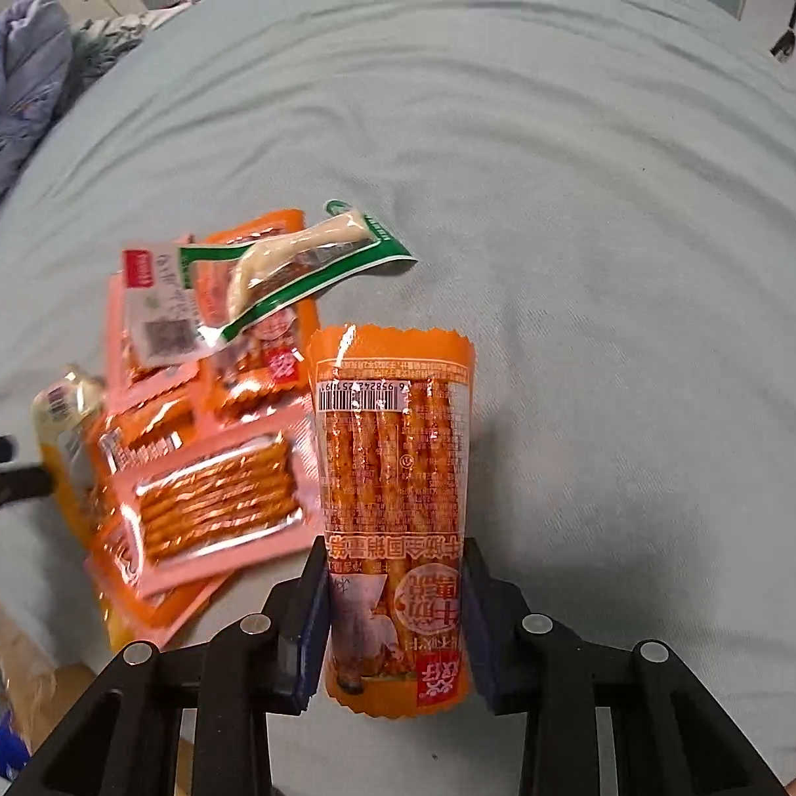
the orange stick-snack packet width (m):
0.04
